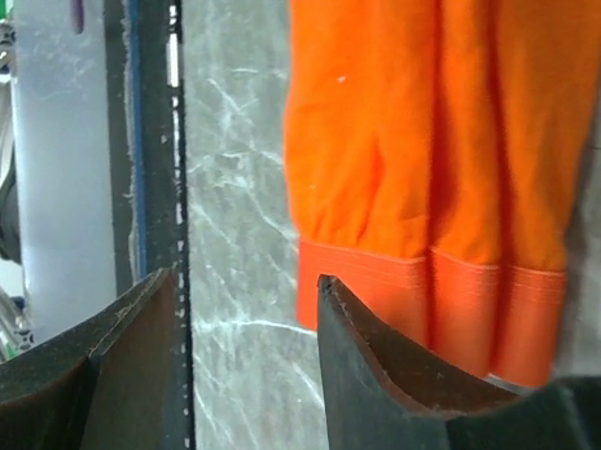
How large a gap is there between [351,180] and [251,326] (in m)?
0.135

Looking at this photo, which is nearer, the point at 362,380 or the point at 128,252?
the point at 362,380

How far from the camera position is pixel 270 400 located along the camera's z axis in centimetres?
27.1

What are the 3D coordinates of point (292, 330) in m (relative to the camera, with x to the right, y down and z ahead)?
(-0.004, 0.047, 0.252)

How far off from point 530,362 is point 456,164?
0.051 meters

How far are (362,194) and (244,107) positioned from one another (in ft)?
0.407

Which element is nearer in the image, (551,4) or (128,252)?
(551,4)

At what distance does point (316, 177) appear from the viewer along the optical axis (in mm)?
179

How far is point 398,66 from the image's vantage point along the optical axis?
0.487 ft

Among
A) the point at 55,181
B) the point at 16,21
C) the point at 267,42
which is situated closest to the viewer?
the point at 267,42

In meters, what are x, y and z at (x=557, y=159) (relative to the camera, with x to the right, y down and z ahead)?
(0.060, -0.015, 0.136)

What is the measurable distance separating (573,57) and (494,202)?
37 mm

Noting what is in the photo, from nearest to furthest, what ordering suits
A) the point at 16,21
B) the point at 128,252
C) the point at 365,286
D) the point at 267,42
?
the point at 365,286
the point at 267,42
the point at 128,252
the point at 16,21

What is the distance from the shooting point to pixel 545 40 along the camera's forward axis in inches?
5.15

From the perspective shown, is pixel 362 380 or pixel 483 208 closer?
pixel 362 380

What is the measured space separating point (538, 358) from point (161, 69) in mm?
284

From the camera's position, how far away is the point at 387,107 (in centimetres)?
15.3

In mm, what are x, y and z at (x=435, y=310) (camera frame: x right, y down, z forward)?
(36, 23, 154)

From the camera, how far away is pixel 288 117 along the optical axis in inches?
7.52

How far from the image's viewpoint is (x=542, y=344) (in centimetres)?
13.9

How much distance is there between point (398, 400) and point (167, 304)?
0.265 ft

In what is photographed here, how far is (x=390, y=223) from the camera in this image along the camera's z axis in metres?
0.159

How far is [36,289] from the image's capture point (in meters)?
0.713
